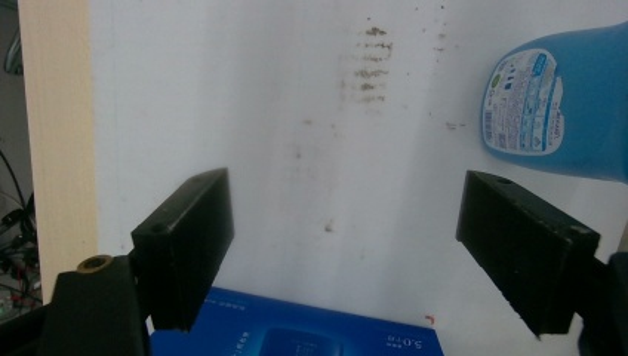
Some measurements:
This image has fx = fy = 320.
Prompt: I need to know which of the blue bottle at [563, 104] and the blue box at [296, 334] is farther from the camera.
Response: the blue box

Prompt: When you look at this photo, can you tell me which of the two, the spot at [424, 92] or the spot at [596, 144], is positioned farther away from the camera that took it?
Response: the spot at [424, 92]

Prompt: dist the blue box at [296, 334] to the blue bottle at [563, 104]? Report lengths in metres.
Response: 0.254 m

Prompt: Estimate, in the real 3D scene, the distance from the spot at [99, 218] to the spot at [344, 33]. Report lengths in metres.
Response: 0.309 m

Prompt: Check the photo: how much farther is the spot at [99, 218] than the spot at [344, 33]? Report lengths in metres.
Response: 0.065 m

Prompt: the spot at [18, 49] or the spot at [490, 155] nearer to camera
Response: the spot at [490, 155]

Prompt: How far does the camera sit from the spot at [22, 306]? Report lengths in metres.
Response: 1.221 m

